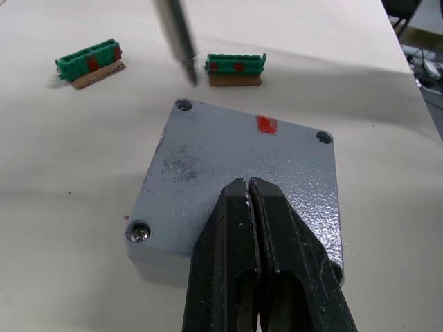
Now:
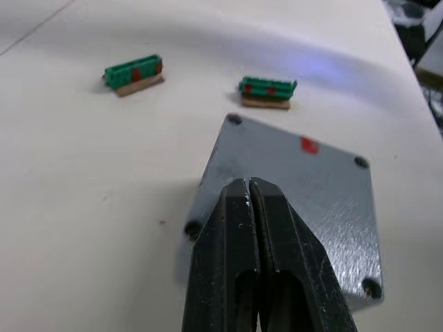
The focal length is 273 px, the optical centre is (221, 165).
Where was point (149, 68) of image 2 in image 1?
[105, 55]
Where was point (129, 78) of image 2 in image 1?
[85, 68]
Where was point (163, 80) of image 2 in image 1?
[123, 67]
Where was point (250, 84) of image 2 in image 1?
[214, 62]
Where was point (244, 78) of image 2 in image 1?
[208, 56]
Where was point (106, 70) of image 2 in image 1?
[56, 61]
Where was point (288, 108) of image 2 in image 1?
[259, 84]
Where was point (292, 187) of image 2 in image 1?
[246, 171]
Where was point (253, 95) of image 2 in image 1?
[220, 74]
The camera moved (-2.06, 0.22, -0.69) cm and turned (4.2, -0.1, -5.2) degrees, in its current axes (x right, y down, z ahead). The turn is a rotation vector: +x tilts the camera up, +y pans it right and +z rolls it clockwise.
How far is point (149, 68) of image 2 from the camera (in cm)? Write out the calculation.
Match in image 1: (105, 55)
Lens distortion: small
With the camera's turn undone = (105, 55) rotated by (-4.2, 0.1, 5.2) degrees = (118, 68)
Disparity in x = 118 - 149 = -31 px
Pixels from centre = 118 - 221 = -103 px
Depth = (focal length * move right - pixels from centre * move ahead) / disparity = (273 * (-2.06) - (-103) * (-0.69)) / (-31) = (-562.38 - 71.07) / (-31) = -633.45 / (-31) = 20.4 cm
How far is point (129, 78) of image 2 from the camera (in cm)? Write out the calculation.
Match in image 1: (85, 68)
Lens distortion: small
With the camera's turn undone = (85, 68) rotated by (-4.2, 0.1, 5.2) degrees = (97, 79)
Disparity in x = 97 - 129 = -32 px
Pixels from centre = 97 - 221 = -124 px
Depth = (focal length * move right - pixels from centre * move ahead) / disparity = (273 * (-2.06) - (-124) * (-0.69)) / (-32) = (-562.38 - 85.56) / (-32) = -647.94 / (-32) = 20.2 cm
